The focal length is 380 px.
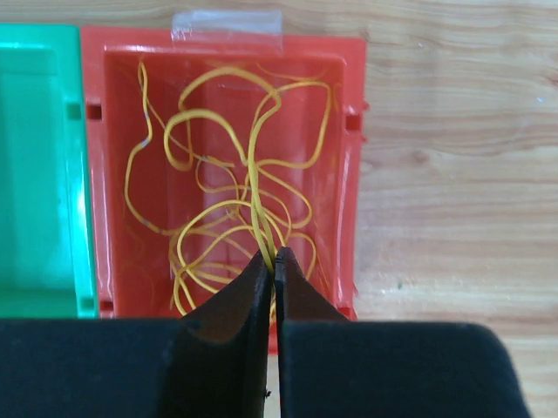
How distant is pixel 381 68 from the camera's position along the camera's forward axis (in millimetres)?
229

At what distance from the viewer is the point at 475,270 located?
25.4cm

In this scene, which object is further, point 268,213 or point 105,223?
point 268,213

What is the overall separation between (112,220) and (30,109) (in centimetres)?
12.3

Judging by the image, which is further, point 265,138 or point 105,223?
point 265,138

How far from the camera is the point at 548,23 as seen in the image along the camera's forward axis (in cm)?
22.0

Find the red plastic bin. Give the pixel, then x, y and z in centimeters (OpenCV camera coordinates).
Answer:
[353,157], at (3.3, -2.3, 16.5)

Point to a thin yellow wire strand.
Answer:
[255,187]

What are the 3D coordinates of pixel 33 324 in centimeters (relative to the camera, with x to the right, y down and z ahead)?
(-2.2, 1.0, 3.4)

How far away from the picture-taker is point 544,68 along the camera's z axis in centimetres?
22.6

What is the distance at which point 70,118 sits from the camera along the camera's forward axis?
0.537ft

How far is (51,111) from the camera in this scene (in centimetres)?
23.8

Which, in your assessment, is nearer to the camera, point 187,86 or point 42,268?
point 187,86

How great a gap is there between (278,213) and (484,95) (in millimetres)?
151

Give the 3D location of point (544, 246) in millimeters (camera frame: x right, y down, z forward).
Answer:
(182, 25, 249)

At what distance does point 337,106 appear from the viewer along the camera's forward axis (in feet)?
0.544

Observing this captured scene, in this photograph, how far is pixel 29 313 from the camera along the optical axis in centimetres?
25.1

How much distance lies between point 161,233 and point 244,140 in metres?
0.076

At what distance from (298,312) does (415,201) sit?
18.6 centimetres
